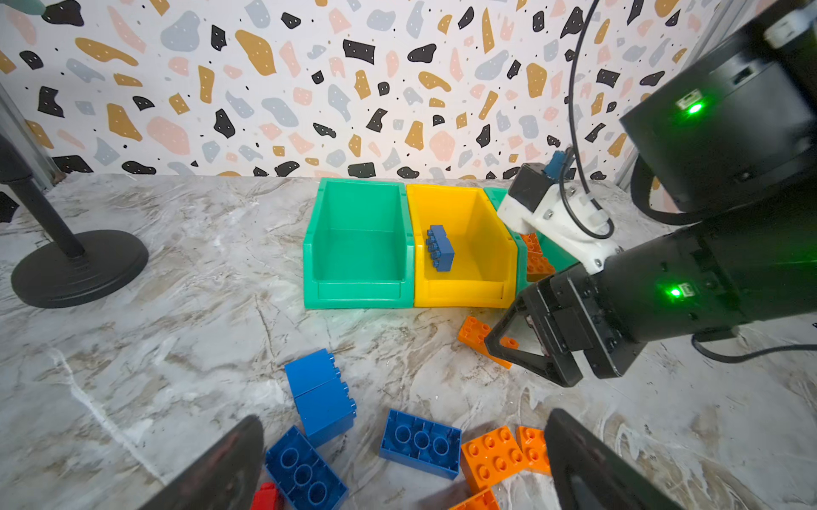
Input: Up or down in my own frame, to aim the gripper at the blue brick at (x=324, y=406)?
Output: down
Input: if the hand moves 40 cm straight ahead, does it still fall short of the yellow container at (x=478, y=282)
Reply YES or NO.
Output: NO
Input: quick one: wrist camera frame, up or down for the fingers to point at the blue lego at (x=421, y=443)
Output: down
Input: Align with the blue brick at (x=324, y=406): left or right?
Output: left
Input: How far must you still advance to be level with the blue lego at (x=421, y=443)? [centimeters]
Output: 8.6
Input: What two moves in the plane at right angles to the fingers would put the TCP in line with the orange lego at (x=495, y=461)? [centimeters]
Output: right 7.3, down 14.4
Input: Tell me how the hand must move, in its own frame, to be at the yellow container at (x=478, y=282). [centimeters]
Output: right 8.7, down 7.9, forward 22.6
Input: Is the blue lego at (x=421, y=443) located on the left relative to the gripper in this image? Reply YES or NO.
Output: NO
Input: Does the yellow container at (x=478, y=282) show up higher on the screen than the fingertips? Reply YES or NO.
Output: YES
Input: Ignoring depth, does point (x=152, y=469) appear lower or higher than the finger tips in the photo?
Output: lower
